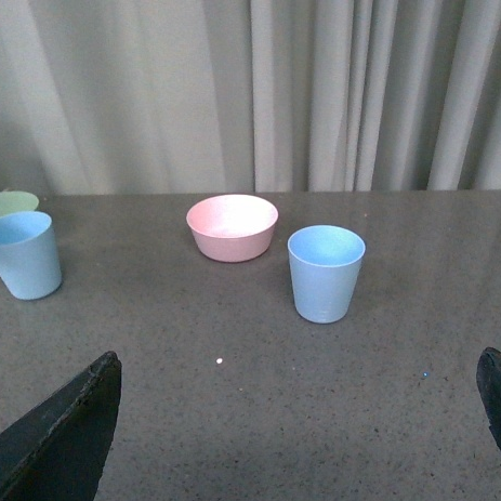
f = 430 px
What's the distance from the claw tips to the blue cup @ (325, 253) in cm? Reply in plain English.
37.9 cm.
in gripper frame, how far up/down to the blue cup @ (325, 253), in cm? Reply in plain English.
It's 15.7 cm down.
